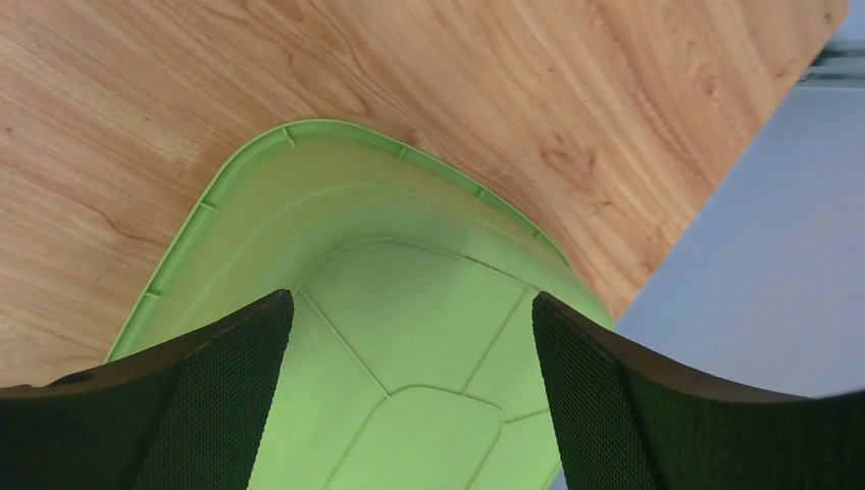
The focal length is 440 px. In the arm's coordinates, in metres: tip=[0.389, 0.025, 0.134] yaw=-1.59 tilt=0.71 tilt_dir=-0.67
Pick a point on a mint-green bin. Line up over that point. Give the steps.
Mint-green bin: pixel (335, 216)
Going straight down, the gripper lands at: (377, 268)
Error right in the image ≈ -0.012 m
Error up in the image ≈ 0.020 m
Image right, in the arm's axes = (cos(yaw), sin(yaw)) = (cos(-1.59), sin(-1.59)) = (-0.019, -1.000)
Image up, in the arm's axes = (-sin(yaw), cos(yaw)) = (1.000, -0.019)
Move = error right * image right + error up * image up = -0.012 * (-0.019, -1.000) + 0.020 * (1.000, -0.019) = (0.020, 0.012) m
Goal = tip + move = (0.389, 0.025) + (0.020, 0.012) = (0.409, 0.037) m
Distance to move = sqrt(0.020^2 + 0.012^2) = 0.023 m
Lined up before moving (within 0.02 m)? 0.023 >= 0.02, so no
